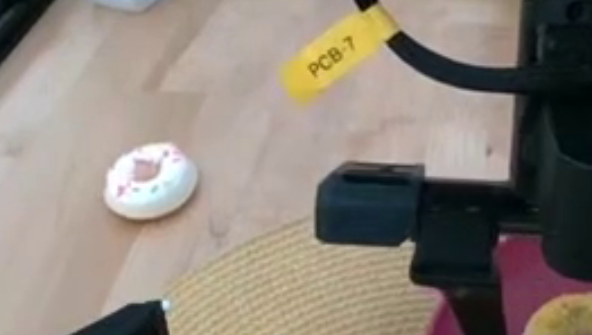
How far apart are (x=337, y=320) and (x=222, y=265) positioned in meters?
0.067

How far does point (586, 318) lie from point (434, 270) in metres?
0.102

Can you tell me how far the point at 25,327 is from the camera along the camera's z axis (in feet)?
1.164

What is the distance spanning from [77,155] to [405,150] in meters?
0.191

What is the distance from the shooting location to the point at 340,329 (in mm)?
326

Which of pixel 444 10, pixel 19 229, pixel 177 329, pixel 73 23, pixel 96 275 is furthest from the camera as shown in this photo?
pixel 73 23

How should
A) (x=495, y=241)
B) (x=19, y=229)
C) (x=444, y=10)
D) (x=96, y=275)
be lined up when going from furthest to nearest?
(x=444, y=10) → (x=19, y=229) → (x=96, y=275) → (x=495, y=241)

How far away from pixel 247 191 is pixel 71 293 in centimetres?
10.3

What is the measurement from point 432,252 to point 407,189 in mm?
21

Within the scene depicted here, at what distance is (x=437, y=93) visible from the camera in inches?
17.32

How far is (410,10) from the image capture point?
1.660ft

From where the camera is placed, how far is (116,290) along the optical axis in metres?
0.363

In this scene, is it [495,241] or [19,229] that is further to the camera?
[19,229]

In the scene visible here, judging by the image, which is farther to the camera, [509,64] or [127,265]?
[509,64]

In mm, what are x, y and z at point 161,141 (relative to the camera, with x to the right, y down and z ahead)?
(-78, -15, 441)

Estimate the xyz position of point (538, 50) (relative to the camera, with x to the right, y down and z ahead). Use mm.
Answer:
(67, -32, 199)

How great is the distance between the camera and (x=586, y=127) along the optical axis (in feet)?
0.543

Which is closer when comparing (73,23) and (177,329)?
(177,329)

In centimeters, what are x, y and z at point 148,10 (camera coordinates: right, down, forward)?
(-10.7, -11.5, 54.9)

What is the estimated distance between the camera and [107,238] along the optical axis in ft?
1.278

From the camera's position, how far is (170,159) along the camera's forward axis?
1.315 feet

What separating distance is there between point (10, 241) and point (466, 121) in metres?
0.259

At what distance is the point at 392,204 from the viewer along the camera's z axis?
221 millimetres
